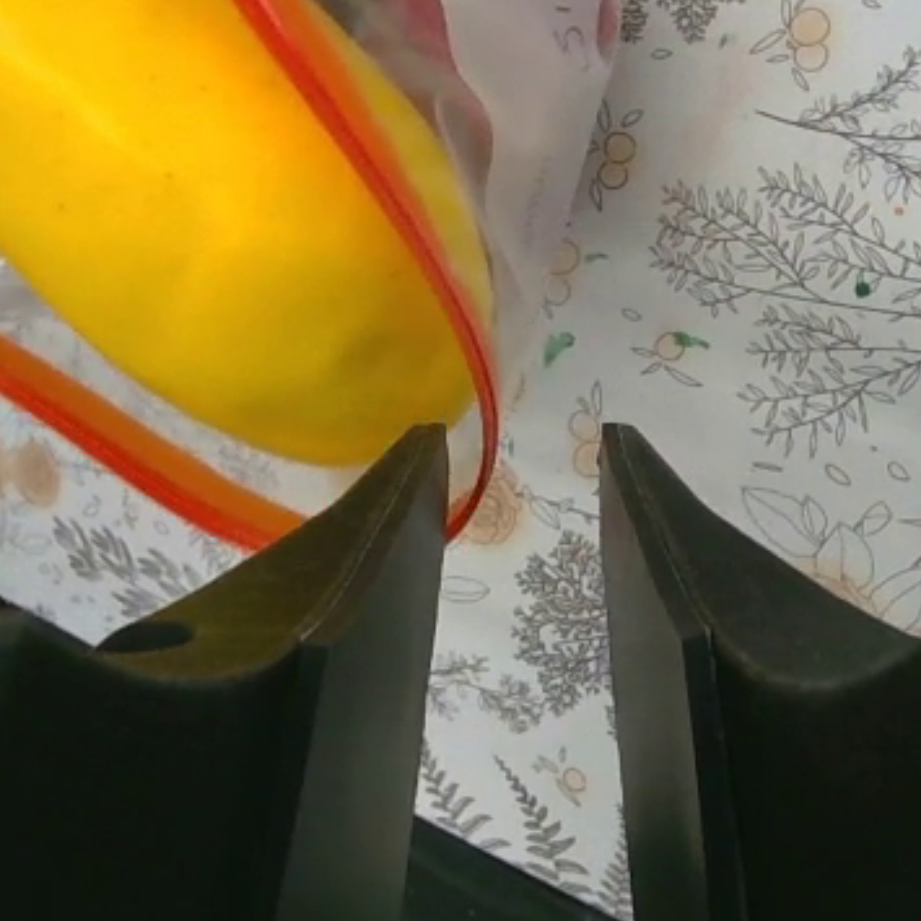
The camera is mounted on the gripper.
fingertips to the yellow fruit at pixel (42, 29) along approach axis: 0.026 m
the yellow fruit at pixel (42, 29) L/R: left
